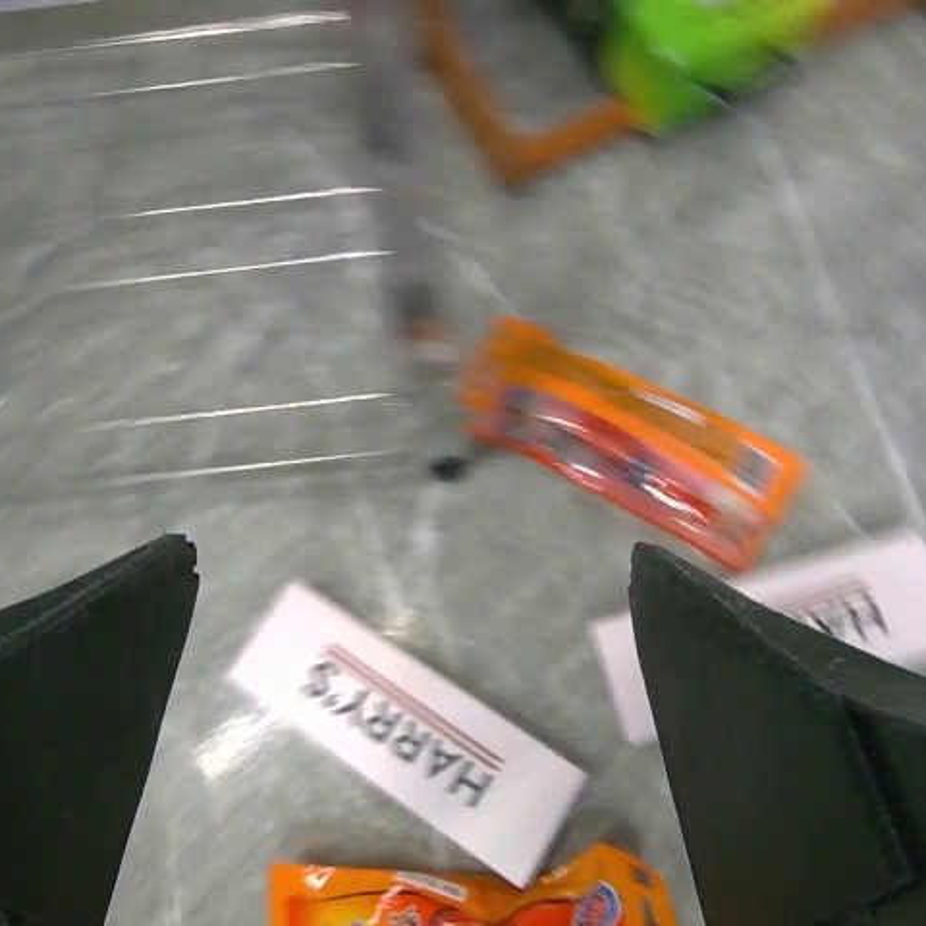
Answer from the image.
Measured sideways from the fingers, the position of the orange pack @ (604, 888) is 7.8 centimeters to the right.
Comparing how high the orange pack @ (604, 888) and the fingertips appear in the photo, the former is lower.
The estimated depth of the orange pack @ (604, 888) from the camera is 32.7 centimeters.
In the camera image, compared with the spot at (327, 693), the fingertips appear higher.
